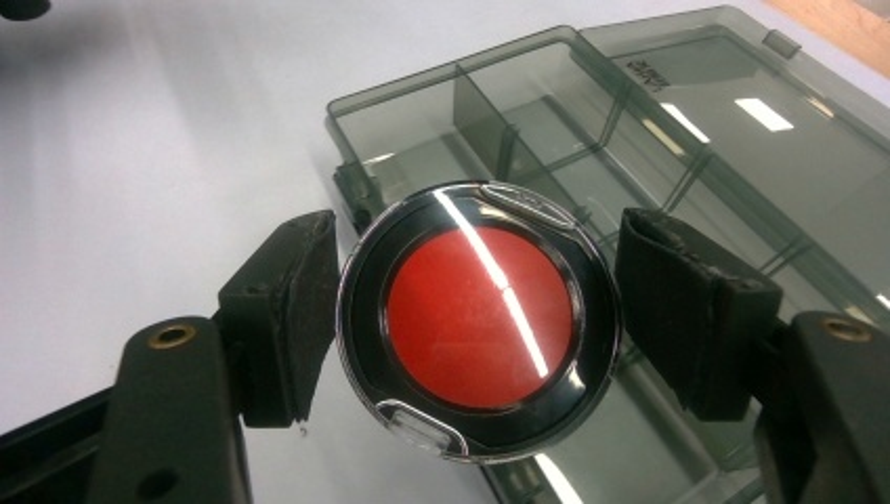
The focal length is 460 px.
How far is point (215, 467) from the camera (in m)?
0.045
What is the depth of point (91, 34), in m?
0.292
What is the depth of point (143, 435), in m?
0.048
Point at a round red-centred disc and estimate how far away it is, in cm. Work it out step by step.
Location: (477, 303)
Edge pixels: (387, 317), (571, 317)
Apparent size = 571 - 387 = 184 px
Real size ≈ 3.6 cm
Distance = focal length × real size / apparent size = 460 × 3.6 / 184 = 9.0 cm
